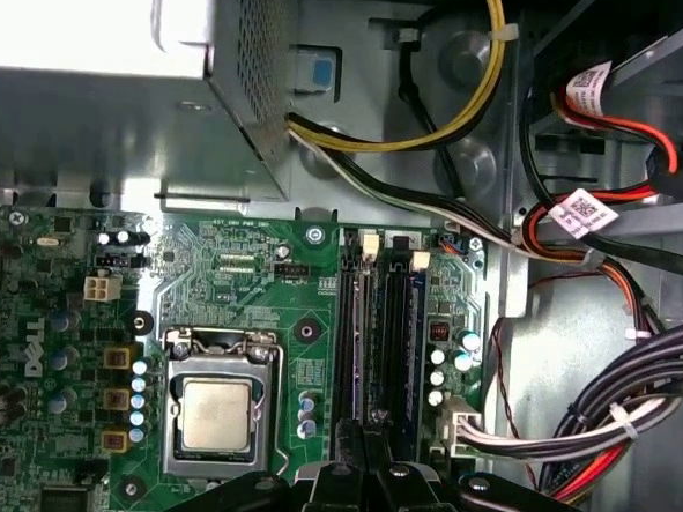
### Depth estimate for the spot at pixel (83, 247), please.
20.2 centimeters, roughly.

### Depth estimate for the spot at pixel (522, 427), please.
22.7 centimeters, roughly.

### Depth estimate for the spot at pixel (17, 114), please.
8.6 centimeters, roughly.

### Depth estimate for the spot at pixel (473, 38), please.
22.1 centimeters, roughly.

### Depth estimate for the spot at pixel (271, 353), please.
20.4 centimeters, roughly.

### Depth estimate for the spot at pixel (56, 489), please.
19.9 centimeters, roughly.

